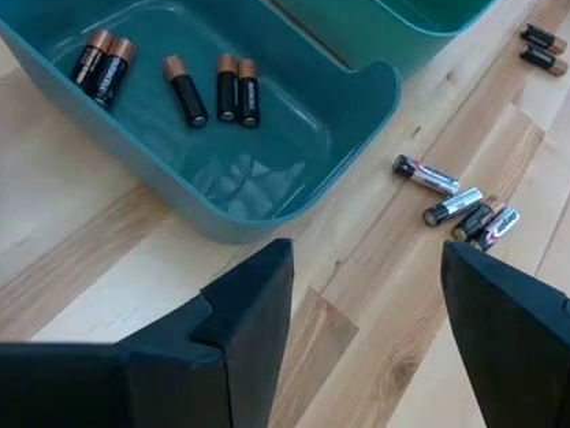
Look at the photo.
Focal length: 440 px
[INFO] lateral move to align with the silvery-grey battery at [453, 208]: right by 3.0 inches
[INFO] jaw tips to the silvery-grey battery at [453, 208] forward along the gripper's axis: 7.7 inches
